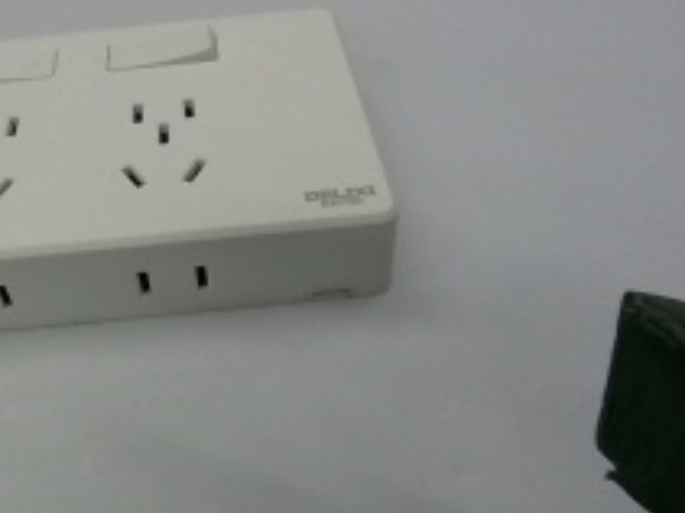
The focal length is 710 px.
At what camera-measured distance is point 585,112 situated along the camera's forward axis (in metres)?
0.214

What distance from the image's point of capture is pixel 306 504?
129 mm

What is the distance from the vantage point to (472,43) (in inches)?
9.29

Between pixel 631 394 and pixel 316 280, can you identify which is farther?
pixel 316 280

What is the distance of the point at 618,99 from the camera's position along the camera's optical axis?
0.715 ft

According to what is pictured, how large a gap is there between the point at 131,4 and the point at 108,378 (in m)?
0.161

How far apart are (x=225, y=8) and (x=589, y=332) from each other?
6.54 inches

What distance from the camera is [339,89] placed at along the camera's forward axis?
0.178 meters

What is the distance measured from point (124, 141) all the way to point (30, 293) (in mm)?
42

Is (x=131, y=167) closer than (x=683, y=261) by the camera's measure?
Yes

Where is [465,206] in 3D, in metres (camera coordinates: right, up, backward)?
(0.030, 0.013, -0.185)

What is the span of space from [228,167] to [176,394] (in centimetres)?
5.2

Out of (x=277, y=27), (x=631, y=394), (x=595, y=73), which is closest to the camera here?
(x=631, y=394)

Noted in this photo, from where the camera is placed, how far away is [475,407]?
0.146m

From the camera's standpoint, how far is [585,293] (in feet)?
0.552

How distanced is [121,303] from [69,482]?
0.041m

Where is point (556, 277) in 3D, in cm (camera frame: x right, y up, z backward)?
(4.7, -0.5, -17.1)

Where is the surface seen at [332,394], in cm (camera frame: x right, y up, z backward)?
(-0.2, -2.8, -14.6)

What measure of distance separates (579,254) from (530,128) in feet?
0.157

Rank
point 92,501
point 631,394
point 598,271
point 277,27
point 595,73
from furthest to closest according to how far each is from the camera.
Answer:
point 595,73, point 277,27, point 598,271, point 92,501, point 631,394

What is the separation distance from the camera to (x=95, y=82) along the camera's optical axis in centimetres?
17.7

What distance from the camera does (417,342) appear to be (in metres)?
0.156
